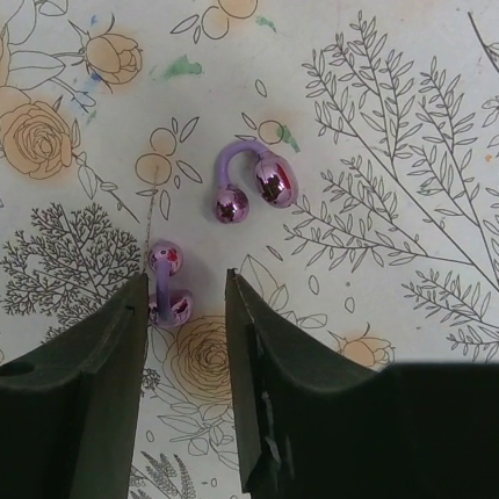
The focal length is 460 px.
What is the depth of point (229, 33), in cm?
14.6
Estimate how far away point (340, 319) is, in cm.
16.8
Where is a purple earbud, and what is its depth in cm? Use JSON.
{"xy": [171, 308], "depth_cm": 16.6}
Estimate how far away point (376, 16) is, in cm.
14.1
